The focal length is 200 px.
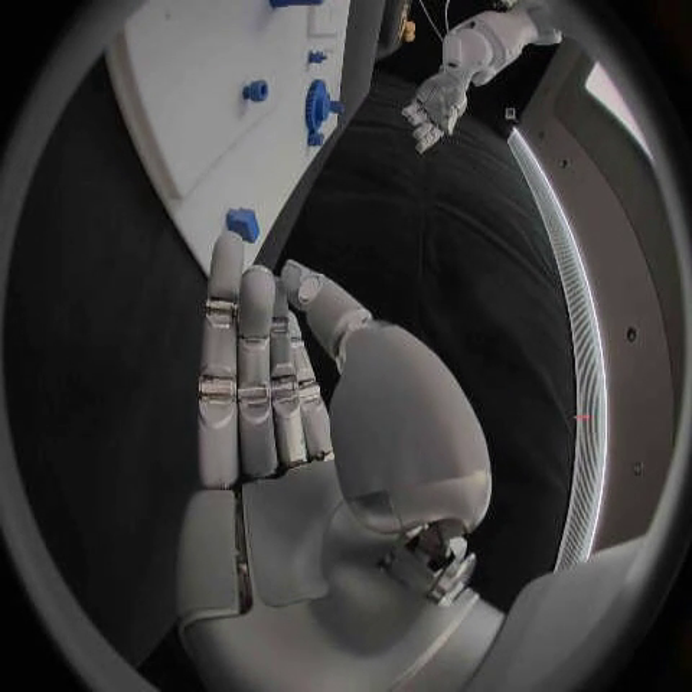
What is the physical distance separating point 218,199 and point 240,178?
3.1 centimetres

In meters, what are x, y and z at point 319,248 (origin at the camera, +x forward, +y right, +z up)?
(0.795, -0.092, 0.333)

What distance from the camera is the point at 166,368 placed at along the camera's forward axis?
0.119 meters

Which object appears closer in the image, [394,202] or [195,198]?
[195,198]

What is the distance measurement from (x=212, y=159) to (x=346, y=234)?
2.632 ft

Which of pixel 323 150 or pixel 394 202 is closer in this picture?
pixel 323 150

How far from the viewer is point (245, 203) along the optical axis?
160 millimetres

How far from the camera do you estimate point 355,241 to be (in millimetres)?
820

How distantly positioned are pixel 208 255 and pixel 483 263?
4.043 ft

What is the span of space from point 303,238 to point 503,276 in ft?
3.760

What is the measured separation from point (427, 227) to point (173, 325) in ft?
3.524

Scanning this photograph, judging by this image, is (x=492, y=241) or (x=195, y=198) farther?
(x=492, y=241)

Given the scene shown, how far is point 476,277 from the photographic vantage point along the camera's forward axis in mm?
867

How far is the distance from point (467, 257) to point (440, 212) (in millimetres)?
253

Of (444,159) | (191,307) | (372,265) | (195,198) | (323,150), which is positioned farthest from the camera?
(444,159)

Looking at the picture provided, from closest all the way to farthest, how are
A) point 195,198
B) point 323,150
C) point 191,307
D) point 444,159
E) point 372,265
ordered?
point 195,198
point 191,307
point 323,150
point 372,265
point 444,159

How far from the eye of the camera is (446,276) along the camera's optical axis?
0.845 m

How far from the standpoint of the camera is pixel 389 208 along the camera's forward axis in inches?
34.53

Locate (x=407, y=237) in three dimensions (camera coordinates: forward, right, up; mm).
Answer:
(857, 320, 420)

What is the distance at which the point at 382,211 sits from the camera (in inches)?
34.18

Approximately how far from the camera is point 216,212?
0.127 meters

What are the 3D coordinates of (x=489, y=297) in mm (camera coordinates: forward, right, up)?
(853, 794, 206)

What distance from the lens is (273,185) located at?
196 mm
